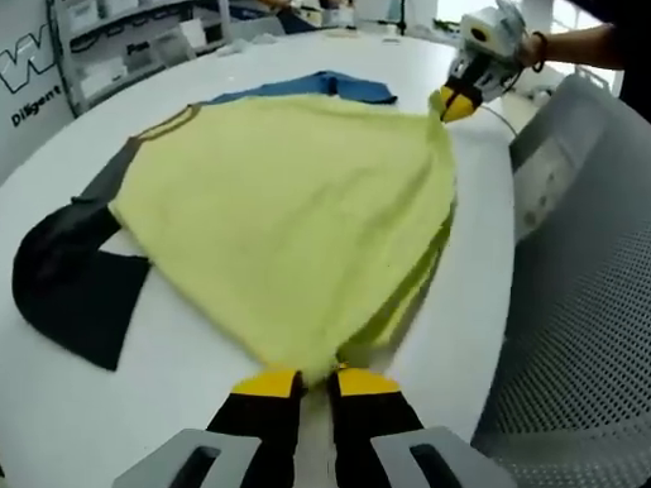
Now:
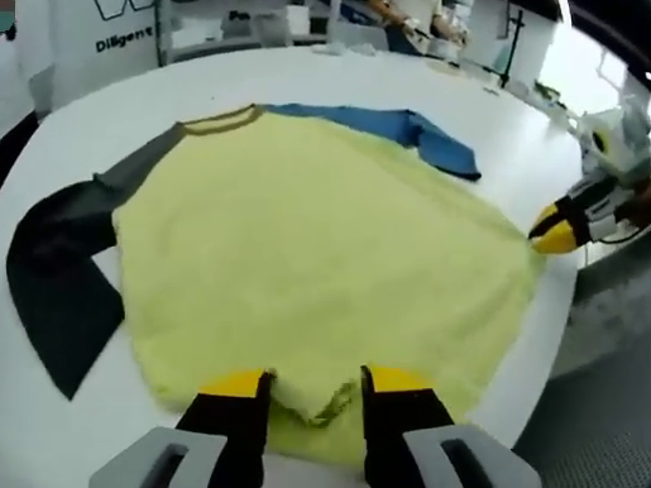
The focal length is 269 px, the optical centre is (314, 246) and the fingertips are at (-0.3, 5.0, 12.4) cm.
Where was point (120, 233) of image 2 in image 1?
[121, 215]
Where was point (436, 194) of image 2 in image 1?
[364, 117]
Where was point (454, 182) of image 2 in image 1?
[376, 108]
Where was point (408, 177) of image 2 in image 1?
[338, 113]
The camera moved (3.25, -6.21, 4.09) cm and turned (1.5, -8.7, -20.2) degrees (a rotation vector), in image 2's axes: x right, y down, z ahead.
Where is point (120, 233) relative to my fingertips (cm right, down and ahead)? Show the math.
Match in image 1: (121, 215)
Lens distortion: large, but it mostly cancels out here
Without the rotation = (121, 215) rotated by (-1.5, 8.7, 20.2) degrees = (196, 172)
Parallax in x = 196 - 120 = 76 px
Pixels from centre = 196 - 314 = -118 px
Depth = (focal length × move right - pixels from centre × move ahead) / parallax = (269 × 3.25 - (-118) × 4.09) / 76 = (874.25 - (-482.62)) / 76 = 1356.87 / 76 = 17.9 cm
Right of the camera ≈ -15.9 cm
Down from the camera ≈ -1.1 cm
Offset = (right, down, depth) - fingertips = (-15.9, -1.1, 17.9) - (-0.3, 5.0, 12.4) = (-15.6, -6.1, 5.5) cm
Between the fingers? no
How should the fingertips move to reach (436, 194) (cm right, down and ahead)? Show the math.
Match in image 1: (364, 117)
Lens distortion: too large to triangulate
Estimated depth ≈ 26.1 cm
Right of the camera ≈ 13.0 cm
Down from the camera ≈ -5.5 cm
Offset = (right, down, depth) - fingertips = (13.0, -5.5, 26.1) - (-0.3, 5.0, 12.4) = (13.3, -10.5, 13.7) cm
Between the fingers? no
